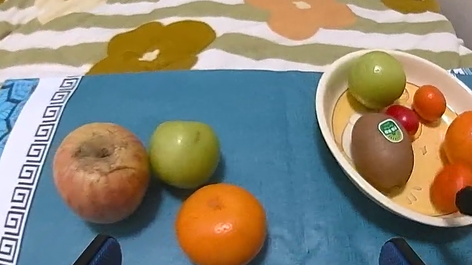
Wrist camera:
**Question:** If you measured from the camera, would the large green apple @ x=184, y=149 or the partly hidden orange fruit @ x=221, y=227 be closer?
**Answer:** the partly hidden orange fruit

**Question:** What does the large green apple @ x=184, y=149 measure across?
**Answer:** 2.0 inches

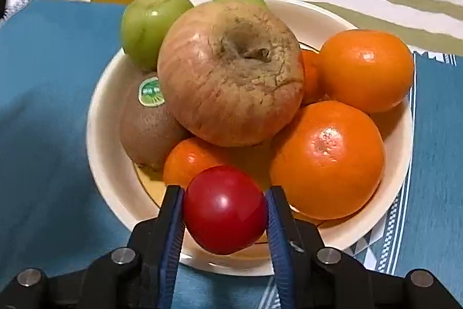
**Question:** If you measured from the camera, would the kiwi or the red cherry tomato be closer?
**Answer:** the red cherry tomato

